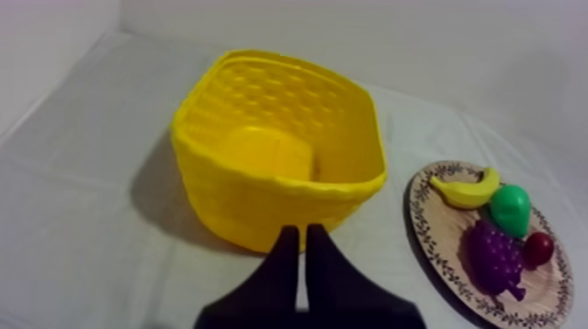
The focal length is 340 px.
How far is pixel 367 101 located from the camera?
40.0 cm

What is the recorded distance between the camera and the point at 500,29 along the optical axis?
1.998 feet

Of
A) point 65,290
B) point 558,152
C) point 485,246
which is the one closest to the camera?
point 65,290

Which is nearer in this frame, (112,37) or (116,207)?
(116,207)

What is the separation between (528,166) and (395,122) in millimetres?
368

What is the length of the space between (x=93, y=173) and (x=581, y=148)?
124.7 cm

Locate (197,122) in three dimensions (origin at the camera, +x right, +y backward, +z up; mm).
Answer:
(-98, -335, 46)

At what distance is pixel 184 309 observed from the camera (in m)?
0.26

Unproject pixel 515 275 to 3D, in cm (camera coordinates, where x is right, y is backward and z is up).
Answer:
(26.2, -32.2, -12.7)

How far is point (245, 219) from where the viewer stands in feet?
0.92

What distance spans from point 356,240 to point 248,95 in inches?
9.08

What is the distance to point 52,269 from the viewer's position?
0.24m

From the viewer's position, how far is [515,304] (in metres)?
0.34

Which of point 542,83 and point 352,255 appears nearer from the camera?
point 352,255

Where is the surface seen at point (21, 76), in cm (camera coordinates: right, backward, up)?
(-37.3, -33.9, 12.4)

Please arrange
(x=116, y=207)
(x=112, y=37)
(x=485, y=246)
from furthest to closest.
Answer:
(x=112, y=37)
(x=485, y=246)
(x=116, y=207)

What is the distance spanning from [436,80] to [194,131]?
1.901ft

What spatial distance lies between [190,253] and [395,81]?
0.58 m

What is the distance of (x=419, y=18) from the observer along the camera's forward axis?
0.61 metres

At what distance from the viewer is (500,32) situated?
61.5 centimetres

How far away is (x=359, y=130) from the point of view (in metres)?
0.40

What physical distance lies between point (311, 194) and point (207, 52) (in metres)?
0.48

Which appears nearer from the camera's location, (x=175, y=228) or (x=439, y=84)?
(x=175, y=228)
